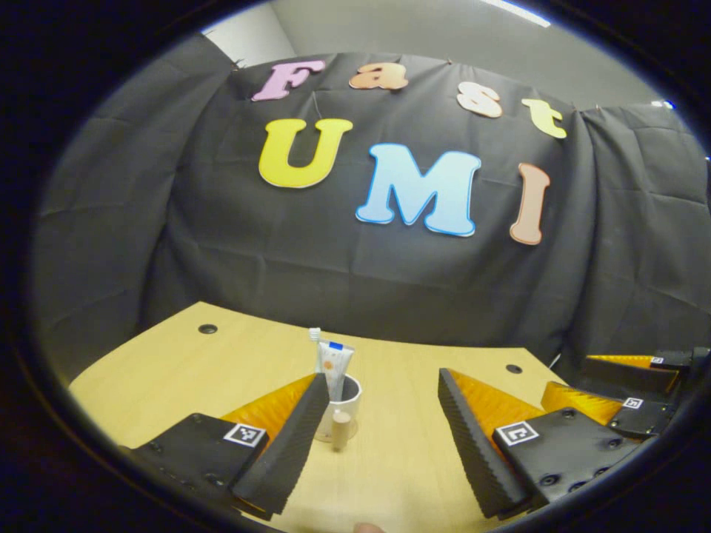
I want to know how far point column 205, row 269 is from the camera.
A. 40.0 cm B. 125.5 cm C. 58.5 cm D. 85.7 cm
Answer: D.
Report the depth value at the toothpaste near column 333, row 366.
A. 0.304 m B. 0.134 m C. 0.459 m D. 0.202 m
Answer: A.
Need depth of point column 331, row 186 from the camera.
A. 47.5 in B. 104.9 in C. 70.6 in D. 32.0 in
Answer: D.
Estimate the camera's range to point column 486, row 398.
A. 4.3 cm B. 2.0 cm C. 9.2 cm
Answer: C.
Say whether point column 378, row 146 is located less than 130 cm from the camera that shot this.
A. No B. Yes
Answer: B.
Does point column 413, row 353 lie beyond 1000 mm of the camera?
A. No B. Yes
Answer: A.
